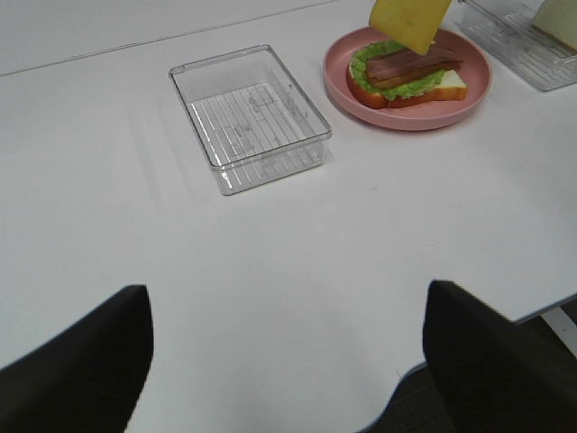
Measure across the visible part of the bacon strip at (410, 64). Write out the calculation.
Real size: about 12.1 cm
Edges: (366, 76), (454, 53)
Size in pixels = sqrt((454 - 366)^2 + (76 - 53)^2) = 91 px
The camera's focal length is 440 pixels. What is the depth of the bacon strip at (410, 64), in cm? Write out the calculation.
Distance = focal length * real size / size in pixels = 440 * 12.1 / 91 = 58.5 cm
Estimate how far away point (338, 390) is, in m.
0.34
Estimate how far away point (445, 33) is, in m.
0.61
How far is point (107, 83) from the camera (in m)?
0.61
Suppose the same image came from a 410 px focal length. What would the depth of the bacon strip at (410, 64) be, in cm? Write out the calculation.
Distance = focal length * real size / size in pixels = 410 * 12.1 / 91 = 54.5 cm
